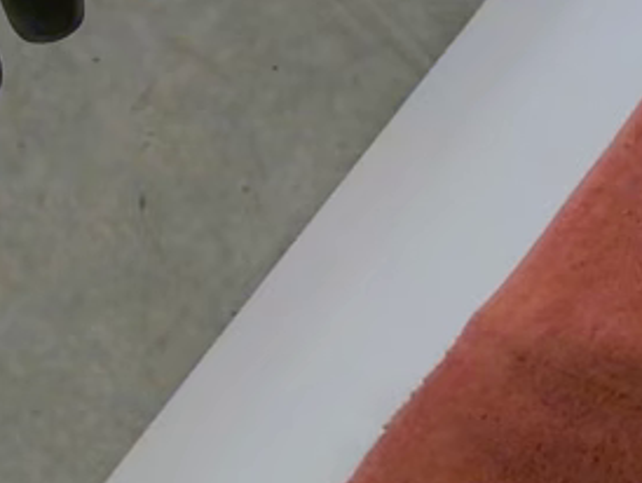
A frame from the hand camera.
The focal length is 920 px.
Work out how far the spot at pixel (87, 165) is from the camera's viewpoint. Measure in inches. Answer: 24.2 in
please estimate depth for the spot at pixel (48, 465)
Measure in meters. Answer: 0.621 m
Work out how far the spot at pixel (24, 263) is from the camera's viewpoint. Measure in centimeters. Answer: 60.8 cm
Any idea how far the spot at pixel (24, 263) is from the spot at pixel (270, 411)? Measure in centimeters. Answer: 22.9 cm
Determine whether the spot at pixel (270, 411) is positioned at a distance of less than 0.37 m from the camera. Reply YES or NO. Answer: NO
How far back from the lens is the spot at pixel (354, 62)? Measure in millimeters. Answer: 665 mm
